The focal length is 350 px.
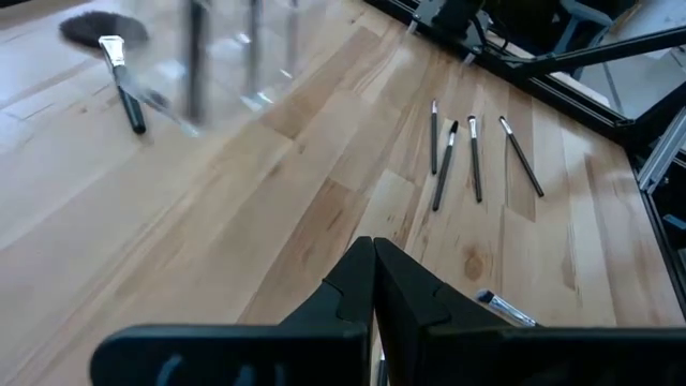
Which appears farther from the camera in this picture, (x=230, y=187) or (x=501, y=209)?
(x=501, y=209)

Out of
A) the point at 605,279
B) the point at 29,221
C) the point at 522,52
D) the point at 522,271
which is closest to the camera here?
the point at 29,221

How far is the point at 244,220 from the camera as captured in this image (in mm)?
259

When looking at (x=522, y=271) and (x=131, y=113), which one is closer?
(x=131, y=113)

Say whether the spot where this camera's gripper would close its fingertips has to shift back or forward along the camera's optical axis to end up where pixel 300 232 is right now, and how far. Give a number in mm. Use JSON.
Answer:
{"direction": "forward", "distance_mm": 160}

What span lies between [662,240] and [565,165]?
14.9cm

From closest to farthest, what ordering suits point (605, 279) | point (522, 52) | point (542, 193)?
point (605, 279) < point (542, 193) < point (522, 52)

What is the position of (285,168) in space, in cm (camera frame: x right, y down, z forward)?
(-5.2, -2.4, 30.2)

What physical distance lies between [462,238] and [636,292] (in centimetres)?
21.3

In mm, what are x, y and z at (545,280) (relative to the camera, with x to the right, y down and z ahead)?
(191, 81, 329)

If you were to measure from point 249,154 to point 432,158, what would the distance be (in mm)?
197

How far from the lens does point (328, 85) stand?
39.8cm

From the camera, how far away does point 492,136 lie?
45.7 centimetres

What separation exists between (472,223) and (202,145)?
0.850 feet

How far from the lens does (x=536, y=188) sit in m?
0.416

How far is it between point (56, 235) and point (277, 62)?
271 millimetres

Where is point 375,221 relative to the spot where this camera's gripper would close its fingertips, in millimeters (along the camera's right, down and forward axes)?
(16, 3, 192)

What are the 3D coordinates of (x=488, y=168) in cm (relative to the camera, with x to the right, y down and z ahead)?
(16.8, -3.2, 40.8)

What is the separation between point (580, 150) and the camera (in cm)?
52.3

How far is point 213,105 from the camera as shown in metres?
0.316

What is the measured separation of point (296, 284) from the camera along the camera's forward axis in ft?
0.794

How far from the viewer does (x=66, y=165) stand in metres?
0.236

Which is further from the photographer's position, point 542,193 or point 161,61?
point 542,193

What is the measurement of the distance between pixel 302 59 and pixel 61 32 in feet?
0.752

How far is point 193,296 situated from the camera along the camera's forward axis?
0.705ft

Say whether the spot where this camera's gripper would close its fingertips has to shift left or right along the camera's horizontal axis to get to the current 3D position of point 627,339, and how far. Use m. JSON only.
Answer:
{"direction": "right", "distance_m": 0.019}

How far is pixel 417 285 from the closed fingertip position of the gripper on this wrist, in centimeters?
3.6
